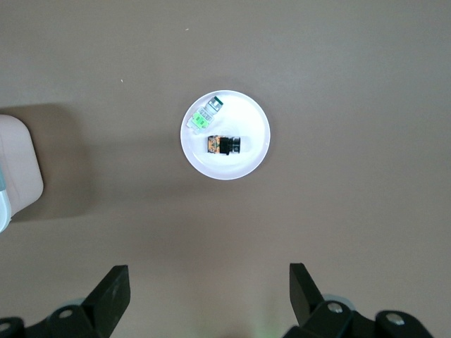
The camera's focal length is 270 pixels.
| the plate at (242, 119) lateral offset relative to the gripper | Right 4.5 cm. |
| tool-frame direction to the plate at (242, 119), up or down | Up. |
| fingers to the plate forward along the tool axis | 41.6 cm. |
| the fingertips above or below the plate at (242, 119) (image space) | Below. |
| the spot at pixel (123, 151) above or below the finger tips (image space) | Above. |
